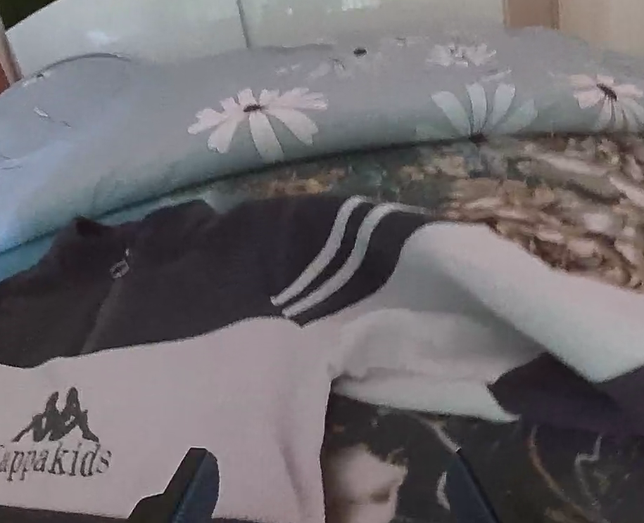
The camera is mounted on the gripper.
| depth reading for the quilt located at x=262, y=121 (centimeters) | 49.7 |
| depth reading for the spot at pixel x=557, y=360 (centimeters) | 18.7 |
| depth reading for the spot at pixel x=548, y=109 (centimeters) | 45.8 |
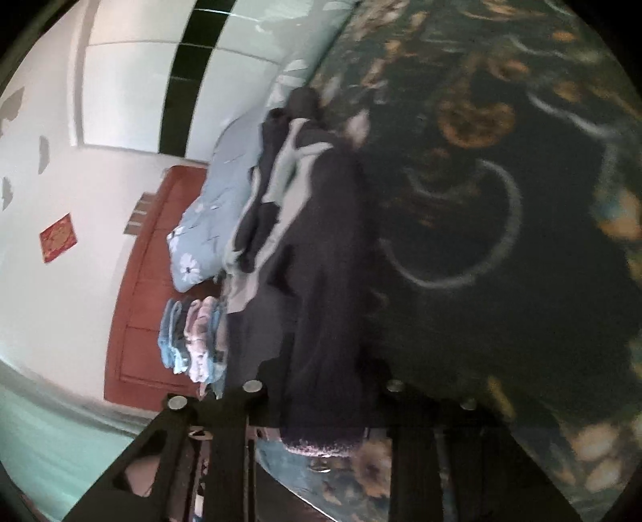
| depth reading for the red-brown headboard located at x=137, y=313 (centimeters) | 104.7 |
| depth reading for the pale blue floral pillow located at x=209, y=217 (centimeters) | 107.5 |
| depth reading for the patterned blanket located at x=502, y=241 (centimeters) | 6.8 |
